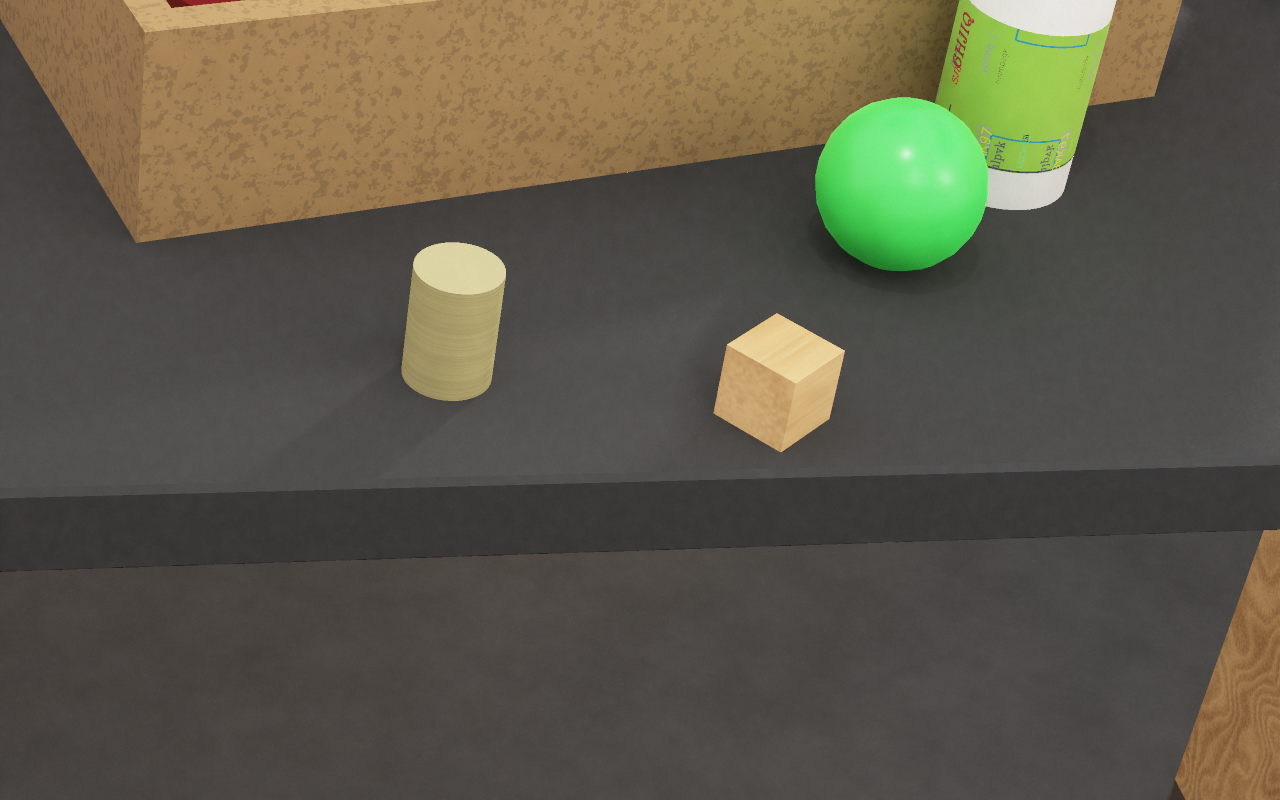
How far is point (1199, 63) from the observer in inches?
41.62

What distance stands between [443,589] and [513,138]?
1.04 meters

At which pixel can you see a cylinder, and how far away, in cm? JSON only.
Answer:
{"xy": [453, 321], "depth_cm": 79.2}

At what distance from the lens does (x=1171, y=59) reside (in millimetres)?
1057

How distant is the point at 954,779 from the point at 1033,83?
0.98 meters

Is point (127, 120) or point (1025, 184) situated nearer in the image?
point (127, 120)

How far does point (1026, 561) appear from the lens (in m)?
2.03

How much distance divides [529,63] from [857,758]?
1026mm

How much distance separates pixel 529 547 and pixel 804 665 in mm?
1118

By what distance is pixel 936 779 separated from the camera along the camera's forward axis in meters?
1.82

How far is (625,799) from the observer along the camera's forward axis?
1.77 metres

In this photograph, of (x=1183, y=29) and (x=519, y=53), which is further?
(x=1183, y=29)

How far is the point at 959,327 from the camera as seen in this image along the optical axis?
881 mm

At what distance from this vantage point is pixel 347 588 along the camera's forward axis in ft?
6.22

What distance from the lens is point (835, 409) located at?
0.83 m

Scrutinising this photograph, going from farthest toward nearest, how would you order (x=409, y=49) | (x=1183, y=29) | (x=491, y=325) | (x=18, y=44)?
1. (x=1183, y=29)
2. (x=18, y=44)
3. (x=409, y=49)
4. (x=491, y=325)

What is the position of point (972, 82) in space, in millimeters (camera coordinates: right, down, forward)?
(113, -108, 926)

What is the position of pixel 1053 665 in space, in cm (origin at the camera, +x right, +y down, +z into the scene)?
(29.4, 18.9, 193.8)
